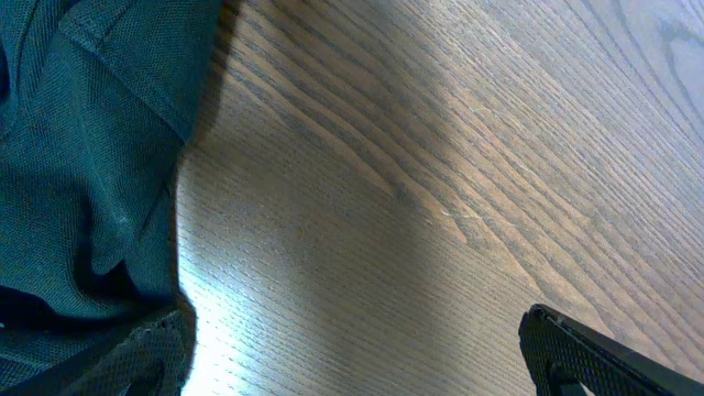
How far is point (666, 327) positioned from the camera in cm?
30.1

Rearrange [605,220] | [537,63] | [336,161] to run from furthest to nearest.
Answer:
[605,220] > [537,63] > [336,161]

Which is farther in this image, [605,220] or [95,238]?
[605,220]

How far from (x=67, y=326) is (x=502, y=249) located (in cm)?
24.0

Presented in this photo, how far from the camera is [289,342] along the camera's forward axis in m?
0.195

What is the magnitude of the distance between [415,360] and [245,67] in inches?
7.77

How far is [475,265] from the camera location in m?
0.237

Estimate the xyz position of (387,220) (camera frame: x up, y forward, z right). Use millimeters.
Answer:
(-13, 216, 20)

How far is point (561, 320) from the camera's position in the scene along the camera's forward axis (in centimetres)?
8.1

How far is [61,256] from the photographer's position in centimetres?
13.4

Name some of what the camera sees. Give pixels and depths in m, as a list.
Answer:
- black garment (89, 165): 0.138 m

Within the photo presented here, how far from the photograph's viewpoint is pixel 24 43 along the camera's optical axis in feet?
0.420

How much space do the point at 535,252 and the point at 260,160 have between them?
0.199 metres

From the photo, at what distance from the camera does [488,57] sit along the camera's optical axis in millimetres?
244

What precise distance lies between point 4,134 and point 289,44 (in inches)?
5.20

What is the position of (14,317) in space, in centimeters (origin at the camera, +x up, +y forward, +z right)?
(-4.6, 13.7, -13.2)

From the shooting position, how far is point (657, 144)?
301 millimetres

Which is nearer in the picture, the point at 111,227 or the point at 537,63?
the point at 111,227
